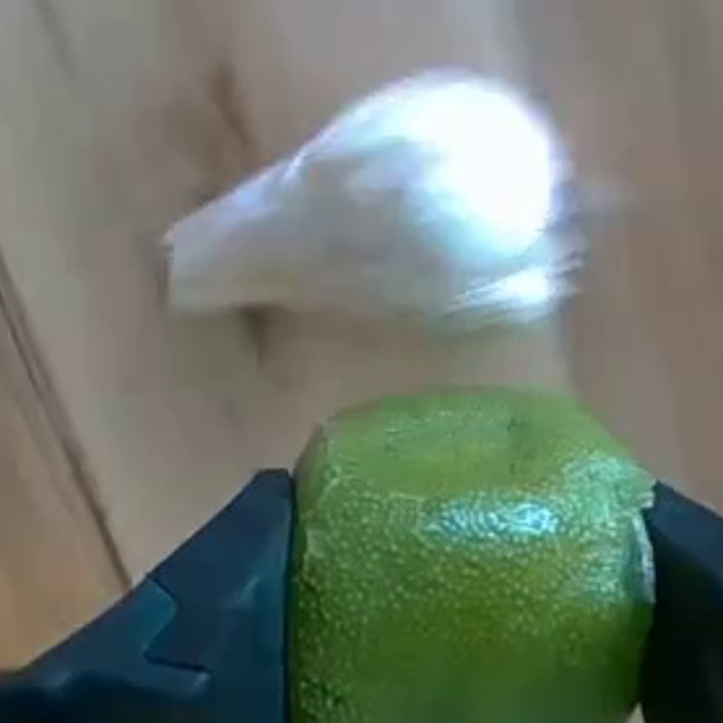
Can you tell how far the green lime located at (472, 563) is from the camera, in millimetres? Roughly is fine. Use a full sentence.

Relative to the camera, the green lime located at (472, 563) sits at a depth of 88 mm.

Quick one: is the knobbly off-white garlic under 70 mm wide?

Yes

